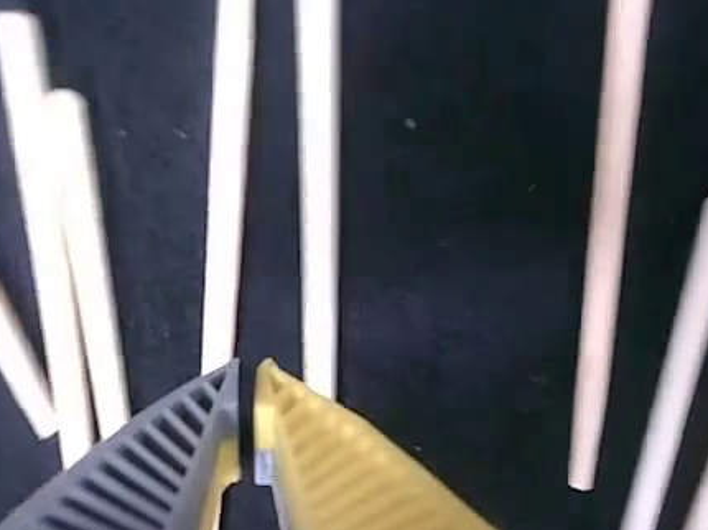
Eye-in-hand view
[request] Estimate depth: point x=377, y=492. Answer in centimeters. Tell me briefly.
[reply] The depth of point x=377, y=492 is 10.0 centimeters.
[request] How far away does the chopstick near x=228, y=129 sit from the point where this was shot? Answer in centimeters. Tell me briefly.
[reply] Seen from the camera, the chopstick near x=228, y=129 lies at a depth of 12.4 centimeters.
[request] Need depth of point x=399, y=257 from the camera. Answer in centimeters. Tell me briefly.
[reply] Point x=399, y=257 is at a depth of 13.7 centimeters.
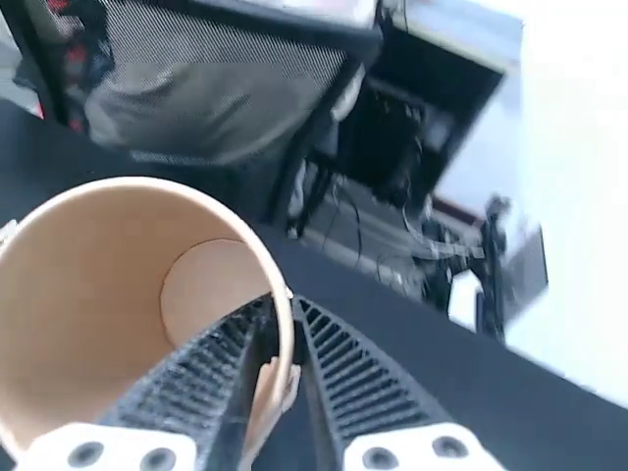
[request] Estimate depth: point x=553, y=116. Answer in centimeters. Tell me briefly.
[reply] The depth of point x=553, y=116 is 151.3 centimeters.
[request] How far away does point x=613, y=296 sit from the point where this was shot? Answer in centimeters. Tell me briefly.
[reply] Seen from the camera, point x=613, y=296 lies at a depth of 100.1 centimeters.
[request] Need depth of point x=332, y=342 from the camera. Answer in centimeters. Tell me briefly.
[reply] Point x=332, y=342 is at a depth of 10.8 centimeters.
